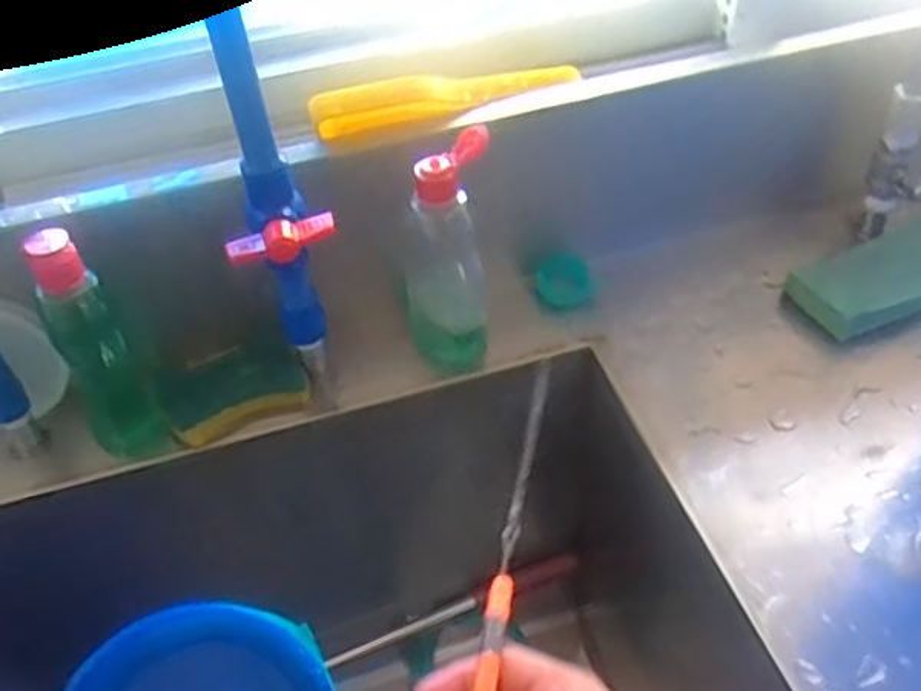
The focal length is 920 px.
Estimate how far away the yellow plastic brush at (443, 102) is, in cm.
62.8
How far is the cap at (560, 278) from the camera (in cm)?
71.7
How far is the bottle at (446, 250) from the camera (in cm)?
63.8
